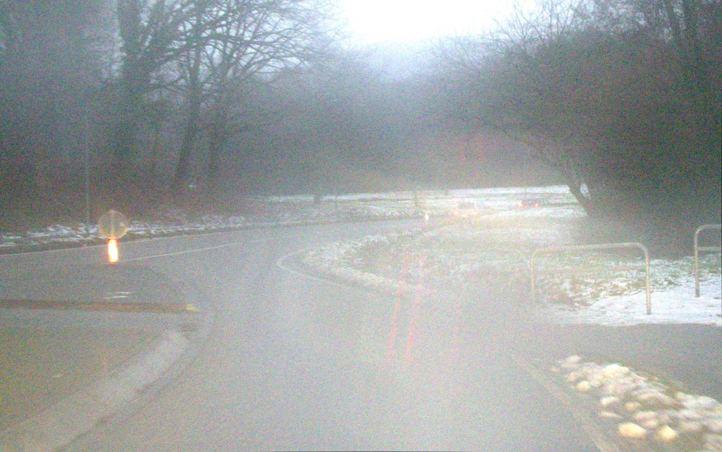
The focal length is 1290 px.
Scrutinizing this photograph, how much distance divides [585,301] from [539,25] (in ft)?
89.2

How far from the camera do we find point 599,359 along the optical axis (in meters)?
13.5

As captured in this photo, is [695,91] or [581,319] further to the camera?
[695,91]

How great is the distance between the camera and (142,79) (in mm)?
74511

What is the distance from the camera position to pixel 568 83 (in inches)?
1912

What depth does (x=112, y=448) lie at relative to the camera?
808 centimetres

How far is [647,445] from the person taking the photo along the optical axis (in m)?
8.76

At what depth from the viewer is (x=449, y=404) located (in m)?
10.4

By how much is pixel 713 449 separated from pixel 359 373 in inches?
188

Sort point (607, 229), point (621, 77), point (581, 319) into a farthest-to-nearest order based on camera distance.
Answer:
point (607, 229)
point (621, 77)
point (581, 319)

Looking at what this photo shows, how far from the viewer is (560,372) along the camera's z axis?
41.4ft

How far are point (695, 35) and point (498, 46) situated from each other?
1335 centimetres

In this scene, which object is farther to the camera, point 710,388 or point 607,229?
point 607,229

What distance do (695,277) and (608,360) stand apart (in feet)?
39.4

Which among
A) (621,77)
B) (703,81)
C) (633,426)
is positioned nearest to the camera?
(633,426)

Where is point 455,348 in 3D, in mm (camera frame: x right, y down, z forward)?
(1107, 1428, 14627)

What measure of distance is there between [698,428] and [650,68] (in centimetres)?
3577

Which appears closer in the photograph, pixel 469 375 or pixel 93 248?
pixel 469 375

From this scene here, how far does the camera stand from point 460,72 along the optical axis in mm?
47726

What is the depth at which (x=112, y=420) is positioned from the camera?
9033 millimetres

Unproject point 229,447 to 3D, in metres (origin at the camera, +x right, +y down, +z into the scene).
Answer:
(-0.82, 1.42, 8.14)

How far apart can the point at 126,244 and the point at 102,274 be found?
827 mm

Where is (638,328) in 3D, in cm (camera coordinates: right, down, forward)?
(366, 139, 1683)
